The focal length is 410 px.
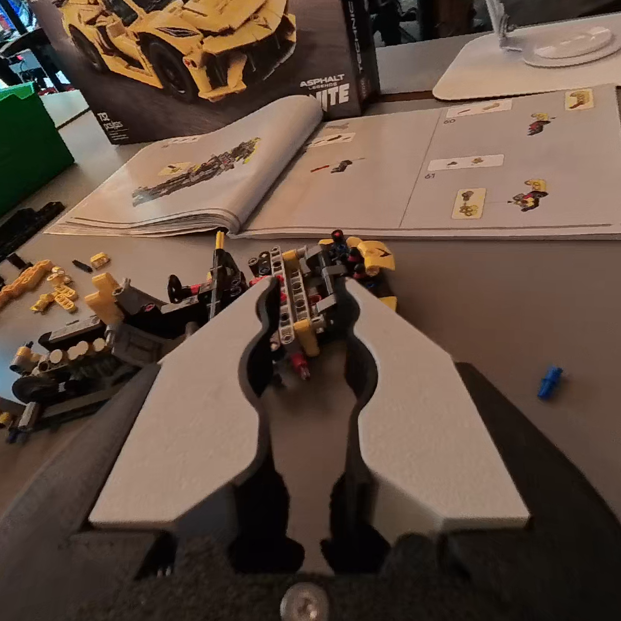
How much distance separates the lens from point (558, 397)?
0.176m

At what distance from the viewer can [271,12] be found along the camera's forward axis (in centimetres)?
40.0

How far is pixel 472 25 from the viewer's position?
7.492 ft

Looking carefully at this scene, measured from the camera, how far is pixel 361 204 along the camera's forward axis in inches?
12.46

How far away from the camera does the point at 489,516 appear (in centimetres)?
6.2

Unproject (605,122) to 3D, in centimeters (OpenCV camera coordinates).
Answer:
(21.5, -13.6, 30.3)

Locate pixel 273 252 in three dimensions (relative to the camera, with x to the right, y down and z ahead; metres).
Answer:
(-0.023, -0.036, 0.265)

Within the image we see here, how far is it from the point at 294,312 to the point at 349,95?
0.300 metres

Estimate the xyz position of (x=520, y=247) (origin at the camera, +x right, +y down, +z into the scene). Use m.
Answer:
(0.124, -0.037, 0.244)

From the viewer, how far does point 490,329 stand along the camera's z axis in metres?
0.209

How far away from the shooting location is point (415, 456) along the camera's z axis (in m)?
0.072

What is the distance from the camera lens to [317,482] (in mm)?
179

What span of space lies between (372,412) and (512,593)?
1.41 inches

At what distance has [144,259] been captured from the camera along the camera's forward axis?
360mm
